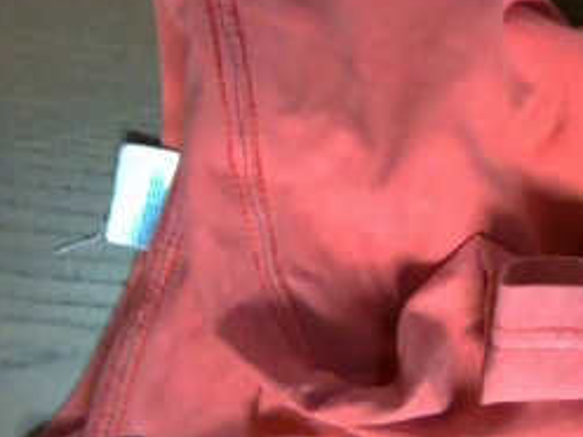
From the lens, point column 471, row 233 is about 23.4 centimetres away.
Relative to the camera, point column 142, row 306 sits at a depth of 24.4 centimetres.
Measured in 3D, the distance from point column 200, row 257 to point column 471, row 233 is 8.2 centimetres.
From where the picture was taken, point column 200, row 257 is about 23.6 centimetres away.
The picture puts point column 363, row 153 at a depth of 22.6 centimetres.
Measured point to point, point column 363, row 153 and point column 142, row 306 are 8.2 centimetres apart.
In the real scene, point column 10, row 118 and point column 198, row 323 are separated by 8.1 centimetres, point to point.
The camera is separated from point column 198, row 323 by 24.2 centimetres.
